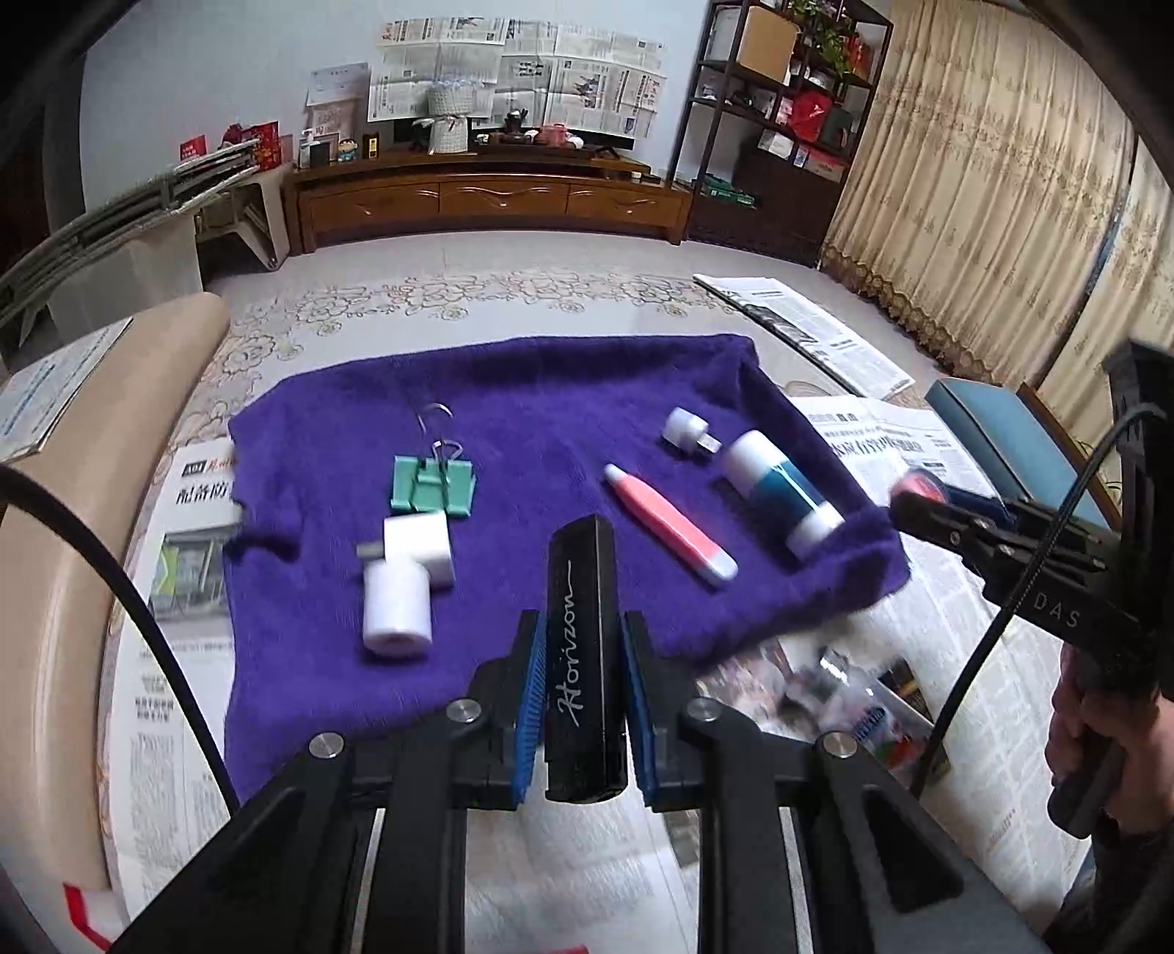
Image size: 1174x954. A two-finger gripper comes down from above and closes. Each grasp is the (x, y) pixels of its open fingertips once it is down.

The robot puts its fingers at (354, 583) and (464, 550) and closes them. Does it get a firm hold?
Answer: Yes

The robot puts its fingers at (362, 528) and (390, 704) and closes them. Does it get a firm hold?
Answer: No

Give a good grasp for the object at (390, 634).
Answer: [[349, 605], [480, 583]]

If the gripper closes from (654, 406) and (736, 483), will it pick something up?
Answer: No

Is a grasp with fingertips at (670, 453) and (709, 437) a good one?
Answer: Yes

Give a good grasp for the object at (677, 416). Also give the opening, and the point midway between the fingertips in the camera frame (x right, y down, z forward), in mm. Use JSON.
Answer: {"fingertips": [[657, 459], [713, 429]], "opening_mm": 57, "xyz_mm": [68, -43, 280]}

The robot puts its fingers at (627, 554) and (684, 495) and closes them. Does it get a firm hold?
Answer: Yes

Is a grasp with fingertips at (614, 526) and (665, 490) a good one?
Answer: Yes

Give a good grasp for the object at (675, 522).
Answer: [[640, 545], [684, 510]]

